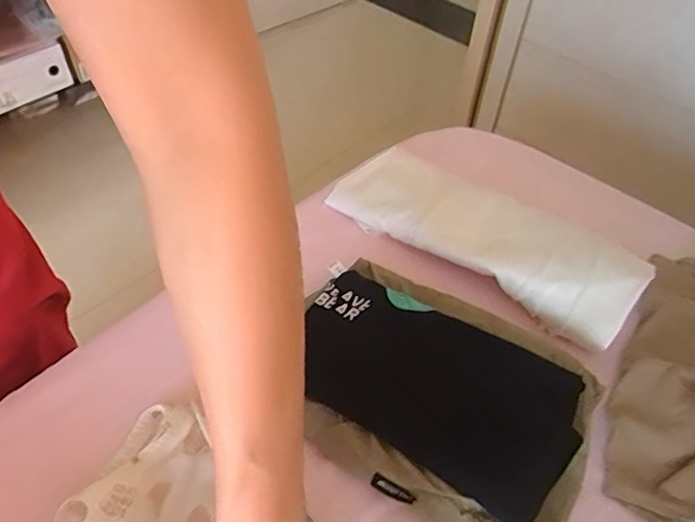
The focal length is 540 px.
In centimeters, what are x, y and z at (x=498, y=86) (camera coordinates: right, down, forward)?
(33.5, -38.6, 118.9)

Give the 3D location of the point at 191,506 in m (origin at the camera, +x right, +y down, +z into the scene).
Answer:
(-0.120, 0.189, 0.413)

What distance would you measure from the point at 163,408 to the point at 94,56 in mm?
321

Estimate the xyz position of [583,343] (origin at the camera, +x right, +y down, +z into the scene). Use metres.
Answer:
(0.231, 0.080, 0.526)

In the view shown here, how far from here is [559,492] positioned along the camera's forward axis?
42.8 centimetres

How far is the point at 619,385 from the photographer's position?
0.494m

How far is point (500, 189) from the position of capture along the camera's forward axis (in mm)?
657

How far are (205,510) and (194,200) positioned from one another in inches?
11.01

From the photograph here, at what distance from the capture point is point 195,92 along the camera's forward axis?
0.710 ft

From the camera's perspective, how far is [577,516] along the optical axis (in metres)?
0.435

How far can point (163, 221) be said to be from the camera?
0.253 meters

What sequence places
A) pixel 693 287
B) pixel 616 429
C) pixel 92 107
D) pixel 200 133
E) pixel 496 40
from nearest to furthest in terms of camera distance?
1. pixel 200 133
2. pixel 616 429
3. pixel 693 287
4. pixel 496 40
5. pixel 92 107

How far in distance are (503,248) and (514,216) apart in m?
0.054

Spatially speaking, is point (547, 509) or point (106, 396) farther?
point (106, 396)

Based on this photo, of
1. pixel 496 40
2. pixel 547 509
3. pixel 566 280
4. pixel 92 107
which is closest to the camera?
pixel 547 509

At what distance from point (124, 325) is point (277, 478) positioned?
1.004ft

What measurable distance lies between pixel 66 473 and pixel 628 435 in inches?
18.76

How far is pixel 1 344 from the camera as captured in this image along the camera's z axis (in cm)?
51.5

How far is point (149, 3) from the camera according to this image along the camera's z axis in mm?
183

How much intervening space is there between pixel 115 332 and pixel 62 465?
12.5 centimetres

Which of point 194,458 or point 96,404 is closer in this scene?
point 194,458

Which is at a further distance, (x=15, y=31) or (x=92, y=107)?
(x=92, y=107)

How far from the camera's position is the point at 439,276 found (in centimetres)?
59.2
